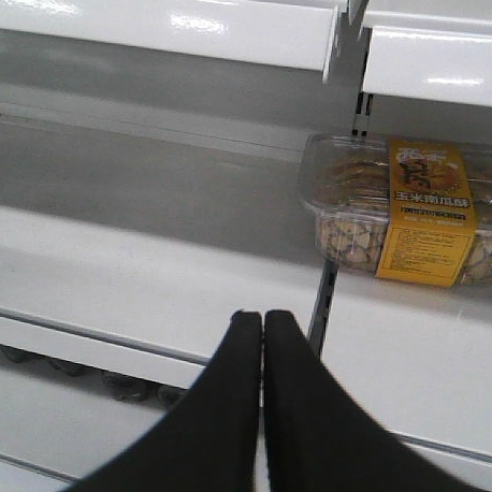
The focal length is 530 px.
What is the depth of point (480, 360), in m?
0.453
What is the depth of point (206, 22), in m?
0.269
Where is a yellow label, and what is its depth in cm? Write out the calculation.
Position in the image: (430, 234)
Opposite edges: (390, 209), (475, 218)
Size in the image = sqrt((475 - 390)**2 + (218 - 209)**2) = 85 px
Actual size ~ 7.1 cm
Depth = focal length * actual size / size in the image = 530 * 7.1 / 85 = 44.3 cm
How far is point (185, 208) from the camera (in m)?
0.628
